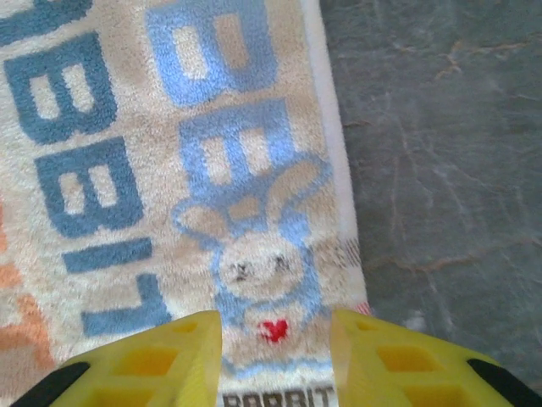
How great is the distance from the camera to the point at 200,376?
0.231ft

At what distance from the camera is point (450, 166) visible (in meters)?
0.111

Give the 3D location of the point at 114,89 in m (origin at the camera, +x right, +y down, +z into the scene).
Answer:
(-0.061, -0.042, 0.125)

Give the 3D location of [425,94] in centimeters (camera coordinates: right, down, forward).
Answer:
(5.0, -3.5, 10.9)

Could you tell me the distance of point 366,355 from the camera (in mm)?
66

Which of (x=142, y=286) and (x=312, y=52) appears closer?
(x=312, y=52)

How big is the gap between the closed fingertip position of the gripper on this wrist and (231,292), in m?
0.040

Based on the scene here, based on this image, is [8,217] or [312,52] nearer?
[312,52]

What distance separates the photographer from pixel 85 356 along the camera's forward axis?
0.067 m

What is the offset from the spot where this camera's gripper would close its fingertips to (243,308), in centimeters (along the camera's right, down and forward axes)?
(-1.3, 0.7, 3.6)

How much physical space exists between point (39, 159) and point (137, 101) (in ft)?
0.162

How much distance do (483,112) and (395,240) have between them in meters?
0.051

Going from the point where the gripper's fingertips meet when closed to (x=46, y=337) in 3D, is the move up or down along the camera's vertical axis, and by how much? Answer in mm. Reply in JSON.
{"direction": "down", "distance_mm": 25}

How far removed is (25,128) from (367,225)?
0.140 meters

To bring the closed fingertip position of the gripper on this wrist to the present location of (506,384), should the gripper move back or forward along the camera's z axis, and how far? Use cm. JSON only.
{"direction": "back", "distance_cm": 3.7}

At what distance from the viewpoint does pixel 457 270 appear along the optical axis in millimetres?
116

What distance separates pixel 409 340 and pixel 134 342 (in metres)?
0.060

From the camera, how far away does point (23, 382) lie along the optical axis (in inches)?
5.76

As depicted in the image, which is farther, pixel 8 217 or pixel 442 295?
pixel 8 217

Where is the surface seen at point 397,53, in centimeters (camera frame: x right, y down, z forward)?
(4.1, -4.8, 10.9)

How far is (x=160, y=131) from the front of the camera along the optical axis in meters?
0.124

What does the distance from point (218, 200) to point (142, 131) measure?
0.039 m

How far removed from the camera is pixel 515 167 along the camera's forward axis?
0.108m

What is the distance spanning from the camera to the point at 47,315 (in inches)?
5.63

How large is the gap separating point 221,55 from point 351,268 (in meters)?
0.089
